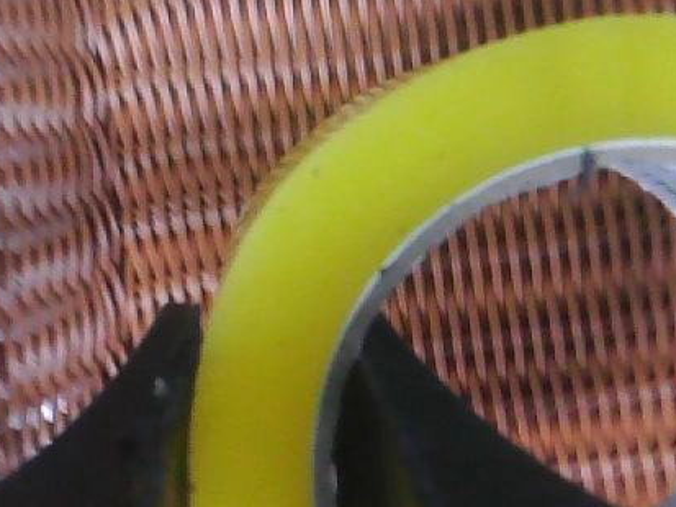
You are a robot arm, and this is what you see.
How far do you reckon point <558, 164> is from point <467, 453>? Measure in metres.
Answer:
approx 0.037 m
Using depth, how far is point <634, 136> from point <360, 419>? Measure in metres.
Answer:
They're about 0.045 m apart.
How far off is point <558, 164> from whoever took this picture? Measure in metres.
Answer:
Its depth is about 0.096 m.
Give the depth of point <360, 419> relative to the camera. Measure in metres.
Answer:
Roughly 0.084 m.
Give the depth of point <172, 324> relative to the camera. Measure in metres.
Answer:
It's 0.109 m away.
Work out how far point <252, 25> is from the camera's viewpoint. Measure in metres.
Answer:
It's about 0.224 m away.
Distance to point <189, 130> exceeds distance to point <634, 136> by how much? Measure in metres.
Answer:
0.132 m farther.
